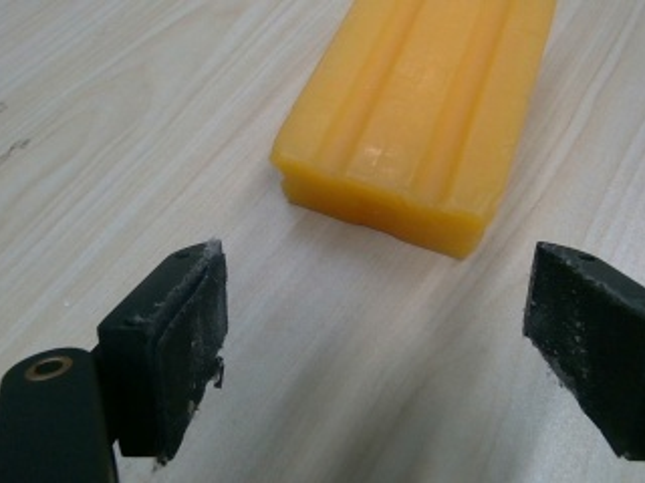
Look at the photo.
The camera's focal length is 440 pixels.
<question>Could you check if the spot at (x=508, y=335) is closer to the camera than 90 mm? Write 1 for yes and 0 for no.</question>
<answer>0</answer>
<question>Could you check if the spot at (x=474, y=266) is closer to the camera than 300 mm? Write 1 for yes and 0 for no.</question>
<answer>1</answer>
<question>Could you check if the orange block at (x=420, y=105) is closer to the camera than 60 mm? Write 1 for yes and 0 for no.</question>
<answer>0</answer>
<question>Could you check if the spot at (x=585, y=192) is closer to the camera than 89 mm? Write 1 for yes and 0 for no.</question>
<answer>0</answer>
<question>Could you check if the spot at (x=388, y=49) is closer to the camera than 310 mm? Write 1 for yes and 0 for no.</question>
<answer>1</answer>
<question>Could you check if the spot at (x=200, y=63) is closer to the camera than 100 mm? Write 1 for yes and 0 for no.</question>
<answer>0</answer>
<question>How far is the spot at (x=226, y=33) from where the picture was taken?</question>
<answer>The spot at (x=226, y=33) sits about 206 mm away.</answer>
